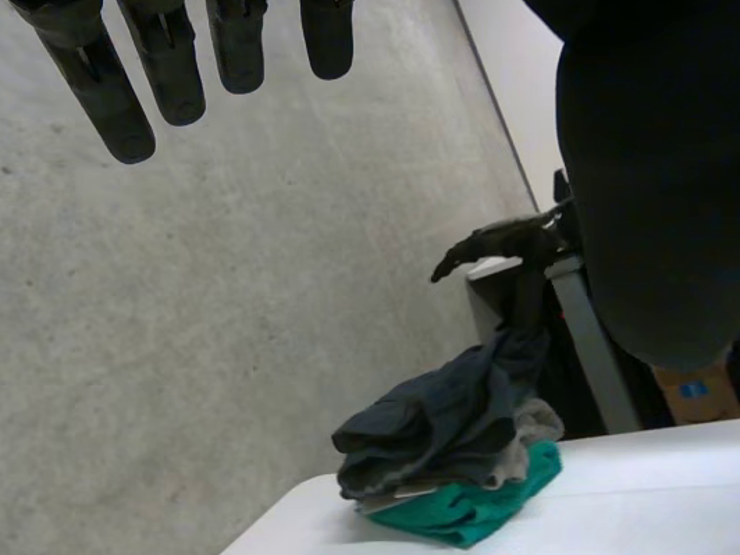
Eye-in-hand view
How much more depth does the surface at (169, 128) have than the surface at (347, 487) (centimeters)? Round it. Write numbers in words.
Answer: Thirty-three centimetres.
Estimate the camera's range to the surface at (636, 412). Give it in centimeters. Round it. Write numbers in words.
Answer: One hundred fifty-eight centimetres.
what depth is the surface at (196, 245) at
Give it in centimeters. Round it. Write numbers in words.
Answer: Ninety centimetres.
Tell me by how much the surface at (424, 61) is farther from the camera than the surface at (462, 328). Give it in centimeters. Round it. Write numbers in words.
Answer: Forty-one centimetres.
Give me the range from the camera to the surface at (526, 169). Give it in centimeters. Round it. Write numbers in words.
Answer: Two hundred fifty-four centimetres.
